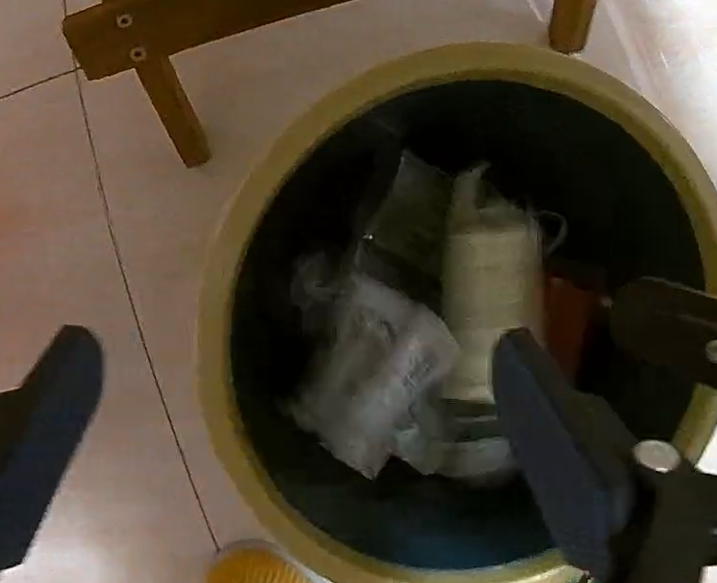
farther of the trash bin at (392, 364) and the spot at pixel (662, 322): the trash bin at (392, 364)
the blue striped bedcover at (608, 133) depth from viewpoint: not found
